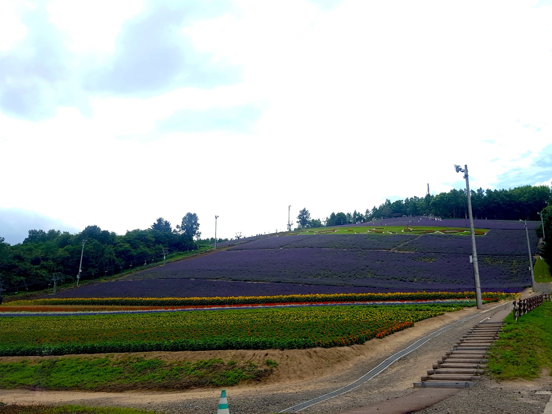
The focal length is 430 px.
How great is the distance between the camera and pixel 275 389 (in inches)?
688

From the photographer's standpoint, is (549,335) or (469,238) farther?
(469,238)

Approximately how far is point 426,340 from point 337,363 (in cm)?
655

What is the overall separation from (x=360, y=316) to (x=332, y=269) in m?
28.3

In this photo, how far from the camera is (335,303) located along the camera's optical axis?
143 feet

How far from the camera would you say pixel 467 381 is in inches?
559

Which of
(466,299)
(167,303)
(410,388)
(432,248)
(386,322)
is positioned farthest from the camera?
(432,248)

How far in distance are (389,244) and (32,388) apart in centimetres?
6591

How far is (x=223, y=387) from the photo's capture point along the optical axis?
18.5 meters

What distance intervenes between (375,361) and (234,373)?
7129mm

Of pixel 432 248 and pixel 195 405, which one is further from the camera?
pixel 432 248

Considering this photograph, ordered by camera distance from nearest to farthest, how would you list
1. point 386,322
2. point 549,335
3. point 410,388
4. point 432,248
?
point 410,388, point 549,335, point 386,322, point 432,248

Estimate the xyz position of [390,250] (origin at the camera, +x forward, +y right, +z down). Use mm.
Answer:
(72451, 19592, 7489)

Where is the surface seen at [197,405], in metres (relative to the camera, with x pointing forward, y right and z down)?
(14.99, -2.75, 6.96)

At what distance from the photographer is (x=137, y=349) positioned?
79.0 ft

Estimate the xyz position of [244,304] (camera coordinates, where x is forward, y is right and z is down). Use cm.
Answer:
(4757, -344, 1084)

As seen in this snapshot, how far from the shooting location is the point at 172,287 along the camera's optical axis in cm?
5720

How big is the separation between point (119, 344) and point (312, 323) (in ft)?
40.3

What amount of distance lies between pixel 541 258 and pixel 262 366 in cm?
6300

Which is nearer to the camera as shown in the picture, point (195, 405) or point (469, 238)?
point (195, 405)

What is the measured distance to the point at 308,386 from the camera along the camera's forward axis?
1741cm

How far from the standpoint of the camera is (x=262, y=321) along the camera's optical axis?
107 ft

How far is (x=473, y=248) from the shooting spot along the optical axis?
3430 centimetres
